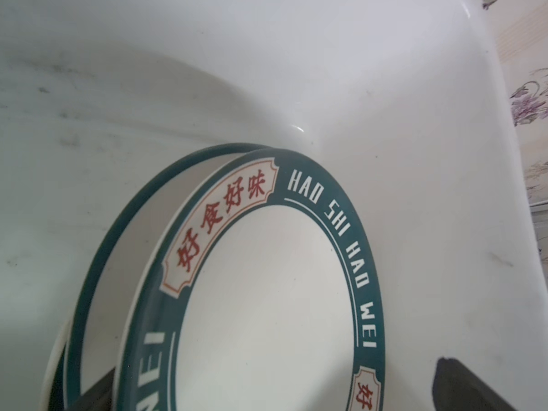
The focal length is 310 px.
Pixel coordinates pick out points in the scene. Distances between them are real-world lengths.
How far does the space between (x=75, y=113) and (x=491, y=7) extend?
28.5 centimetres

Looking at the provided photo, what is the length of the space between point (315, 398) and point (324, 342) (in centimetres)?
2.7

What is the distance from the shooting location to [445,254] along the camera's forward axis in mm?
177

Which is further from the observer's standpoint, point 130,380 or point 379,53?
point 379,53

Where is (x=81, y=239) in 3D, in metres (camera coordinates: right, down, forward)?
(-0.099, 0.017, 0.165)

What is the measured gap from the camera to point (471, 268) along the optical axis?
0.544ft

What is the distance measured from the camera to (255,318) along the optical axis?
0.140 metres

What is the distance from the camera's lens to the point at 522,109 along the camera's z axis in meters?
0.328

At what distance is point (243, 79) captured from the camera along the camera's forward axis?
205 millimetres

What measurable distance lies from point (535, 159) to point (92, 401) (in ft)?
1.916

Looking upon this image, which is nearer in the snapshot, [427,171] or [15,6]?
[15,6]

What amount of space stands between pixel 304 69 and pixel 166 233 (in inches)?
6.19

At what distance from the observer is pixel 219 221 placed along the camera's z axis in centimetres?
11.0

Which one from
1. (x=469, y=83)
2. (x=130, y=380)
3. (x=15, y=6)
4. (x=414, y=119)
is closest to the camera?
(x=130, y=380)

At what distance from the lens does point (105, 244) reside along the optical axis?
12.4 cm

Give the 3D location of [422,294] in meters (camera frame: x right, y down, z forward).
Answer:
(0.094, 0.052, 0.188)

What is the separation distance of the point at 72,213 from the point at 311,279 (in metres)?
0.129

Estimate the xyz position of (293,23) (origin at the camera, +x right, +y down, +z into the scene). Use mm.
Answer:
(11, -94, 168)

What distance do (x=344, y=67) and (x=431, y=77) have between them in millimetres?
55

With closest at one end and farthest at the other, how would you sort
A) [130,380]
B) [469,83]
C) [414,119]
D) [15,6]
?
[130,380], [15,6], [469,83], [414,119]

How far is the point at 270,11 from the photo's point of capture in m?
0.160

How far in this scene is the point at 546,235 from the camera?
2.109ft
